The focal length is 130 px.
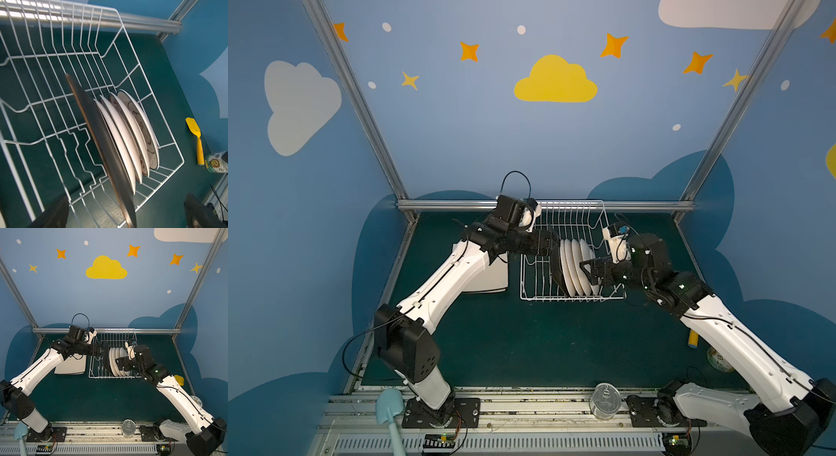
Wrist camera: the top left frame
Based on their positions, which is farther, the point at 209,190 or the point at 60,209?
the point at 209,190

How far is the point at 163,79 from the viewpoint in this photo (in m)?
0.577

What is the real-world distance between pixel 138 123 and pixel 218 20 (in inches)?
22.26

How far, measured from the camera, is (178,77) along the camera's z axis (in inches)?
26.04

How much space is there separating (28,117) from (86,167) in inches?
6.83

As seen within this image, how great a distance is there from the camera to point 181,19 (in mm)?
594

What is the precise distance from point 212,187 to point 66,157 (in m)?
0.604

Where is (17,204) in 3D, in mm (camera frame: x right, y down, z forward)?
(-190, 168, 255)

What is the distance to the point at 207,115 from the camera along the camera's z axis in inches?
23.21

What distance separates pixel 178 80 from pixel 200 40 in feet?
0.586

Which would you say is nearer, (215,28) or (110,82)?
(110,82)

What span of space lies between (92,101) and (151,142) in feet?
0.396

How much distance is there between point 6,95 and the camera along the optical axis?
1.005ft

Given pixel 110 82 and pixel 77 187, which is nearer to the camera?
pixel 77 187

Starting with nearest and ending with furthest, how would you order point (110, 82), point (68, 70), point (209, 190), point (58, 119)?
1. point (58, 119)
2. point (68, 70)
3. point (110, 82)
4. point (209, 190)

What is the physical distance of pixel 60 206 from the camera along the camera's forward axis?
0.263ft

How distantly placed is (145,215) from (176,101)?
445 millimetres

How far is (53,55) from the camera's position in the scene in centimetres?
37.2

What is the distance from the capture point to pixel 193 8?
0.548 m

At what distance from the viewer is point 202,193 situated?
1.522 ft

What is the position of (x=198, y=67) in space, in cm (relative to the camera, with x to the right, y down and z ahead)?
(39.5, -20.2, 57.7)

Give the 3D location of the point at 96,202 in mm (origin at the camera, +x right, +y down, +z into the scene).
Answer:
(-42, 207, 305)

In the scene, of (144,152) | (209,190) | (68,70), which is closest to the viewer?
(144,152)
